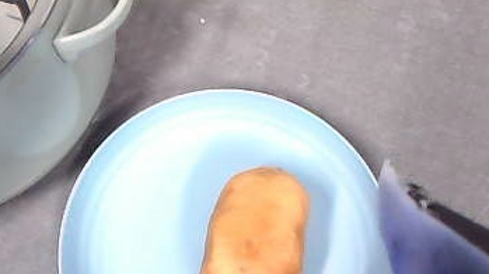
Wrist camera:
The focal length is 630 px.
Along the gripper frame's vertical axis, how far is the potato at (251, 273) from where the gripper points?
The TCP, moving up or down in the gripper's frame to center on the potato at (251, 273), needs to go 15.0 centimetres down.

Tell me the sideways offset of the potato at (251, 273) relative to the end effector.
For the potato at (251, 273): 4.7 centimetres to the right.

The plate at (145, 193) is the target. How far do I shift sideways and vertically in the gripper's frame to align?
In the gripper's frame, pointing the fingers straight at the plate at (145, 193) calls for a shift of 1.2 centimetres to the left and 15.3 centimetres down.

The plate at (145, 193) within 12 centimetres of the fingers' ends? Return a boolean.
false

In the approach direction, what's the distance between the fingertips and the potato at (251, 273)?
About 16.0 centimetres, forward only.

